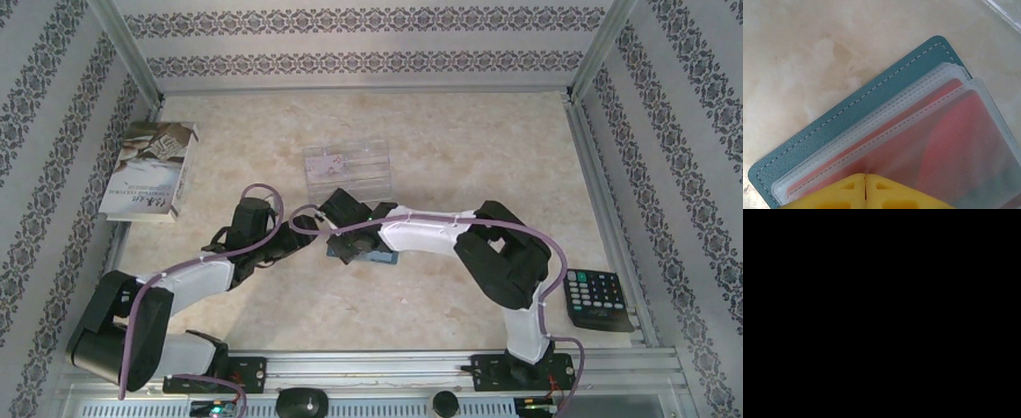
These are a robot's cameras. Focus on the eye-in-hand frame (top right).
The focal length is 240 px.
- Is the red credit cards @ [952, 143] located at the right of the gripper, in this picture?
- yes
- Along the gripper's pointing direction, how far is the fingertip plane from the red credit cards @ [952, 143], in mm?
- 18mm
